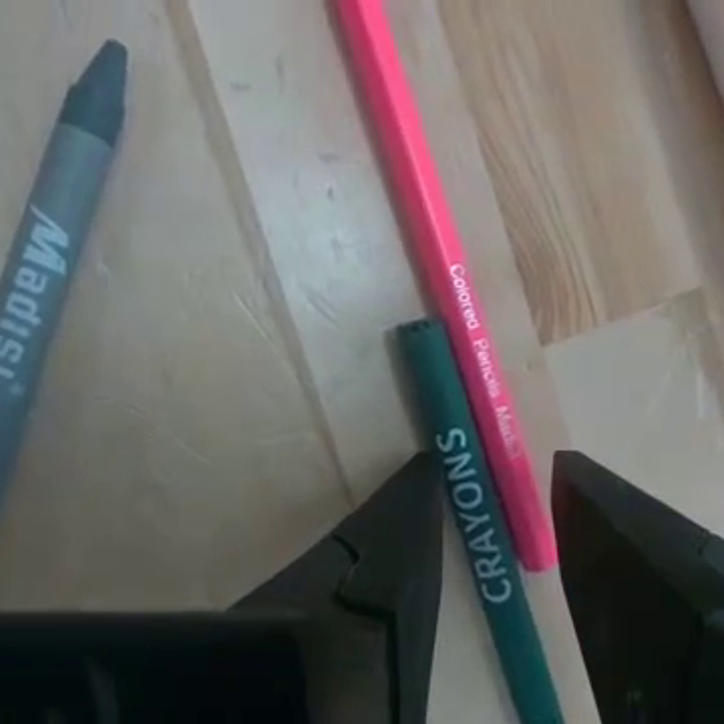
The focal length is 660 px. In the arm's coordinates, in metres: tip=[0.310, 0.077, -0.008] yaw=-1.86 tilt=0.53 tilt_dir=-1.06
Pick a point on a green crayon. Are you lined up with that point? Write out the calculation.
Green crayon: at (485, 527)
Spot straight below the gripper: (480, 473)
Gap right in the image ≈ 0.001 m
Gap up in the image ≈ -0.009 m
Image right, in the arm's axes = (cos(yaw), sin(yaw)) = (cos(-1.86), sin(-1.86)) = (-0.285, -0.958)
Image up, in the arm's axes = (-sin(yaw), cos(yaw)) = (0.958, -0.285)
Move = gap right * image right + gap up * image up = 0.001 * (-0.285, -0.958) + (-0.009) * (0.958, -0.285) = (-0.009, 0.002) m
New position = tip + move = (0.310, 0.077) + (-0.009, 0.002) = (0.301, 0.079) m
Distance to move = sqrt((-0.009)^2 + 0.002^2) = 0.009 m
Lined up (within 0.02 m)? 0.009 < 0.02, so yes
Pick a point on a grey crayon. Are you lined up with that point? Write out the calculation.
Grey crayon: at (13, 352)
Spot straight below the gripper: (480, 473)
Gap right in the image ≈ -0.072 m
Gap up in the image ≈ 0.020 m
Image right, in the arm's axes = (cos(yaw), sin(yaw)) = (cos(-1.86), sin(-1.86)) = (-0.285, -0.958)
Image up, in the arm's axes = (-sin(yaw), cos(yaw)) = (0.958, -0.285)
Move = gap right * image right + gap up * image up = -0.072 * (-0.285, -0.958) + 0.020 * (0.958, -0.285) = (0.040, 0.063) m
New position = tip + move = (0.310, 0.077) + (0.040, 0.063) = (0.350, 0.140) m
Distance to move = sqrt(0.040^2 + 0.063^2) = 0.075 m
Lined up (within 0.02 m)? 0.075 >= 0.02, so no
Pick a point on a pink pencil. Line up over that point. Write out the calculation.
Pink pencil: at (445, 282)
Spot straight below the gripper: (480, 473)
Gap right in the image ≈ -0.007 m
Gap up in the image ≈ 0.033 m
Image right, in the arm's axes = (cos(yaw), sin(yaw)) = (cos(-1.86), sin(-1.86)) = (-0.285, -0.958)
Image up, in the arm's axes = (-sin(yaw), cos(yaw)) = (0.958, -0.285)
Move = gap right * image right + gap up * image up = -0.007 * (-0.285, -0.958) + 0.033 * (0.958, -0.285) = (0.034, -0.003) m
New position = tip + move = (0.310, 0.077) + (0.034, -0.003) = (0.344, 0.074) m
Distance to move = sqrt(0.034^2 + (-0.003)^2) = 0.034 m
Already lined up (within 0.02 m)? 0.034 >= 0.02, so no
